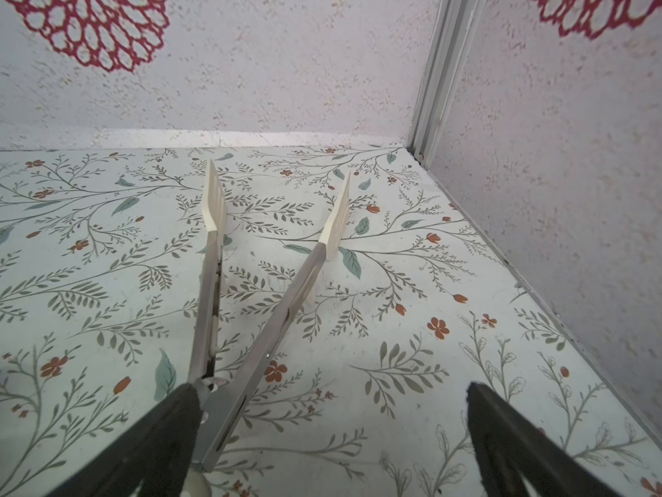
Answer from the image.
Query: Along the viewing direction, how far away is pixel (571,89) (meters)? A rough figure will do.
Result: Approximately 0.26 meters.
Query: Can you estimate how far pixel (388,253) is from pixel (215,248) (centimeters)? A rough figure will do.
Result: My estimate is 16 centimeters.
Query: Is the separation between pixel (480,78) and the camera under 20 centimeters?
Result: no
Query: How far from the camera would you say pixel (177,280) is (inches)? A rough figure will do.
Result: Around 9 inches.
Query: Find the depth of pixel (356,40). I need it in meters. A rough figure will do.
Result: Maybe 0.39 meters.
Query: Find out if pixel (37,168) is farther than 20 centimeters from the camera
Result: yes
